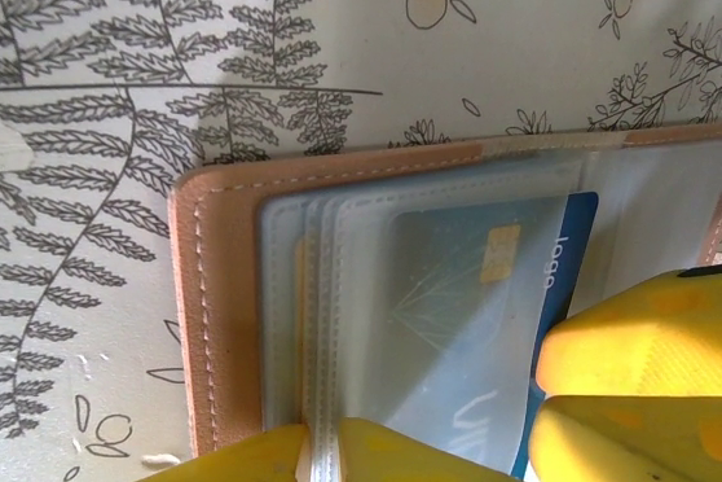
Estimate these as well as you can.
Input: side-to-side offset of the wallet from fingertips
Output: Right: 1.2 cm.
Input: Looking at this frame, should the TCP go left to align with the blue-teal credit card at x=562, y=268?
Output: No.
Input: From the wrist camera's point of view, how high or low is the blue-teal credit card at x=562, y=268 relative to the gripper's aim?
Output: Up: 2.1 cm.
Input: If the end effector travels 1 cm straight along where it's pointed, does it stop short of the blue-teal credit card at x=562, y=268?
Output: Yes.
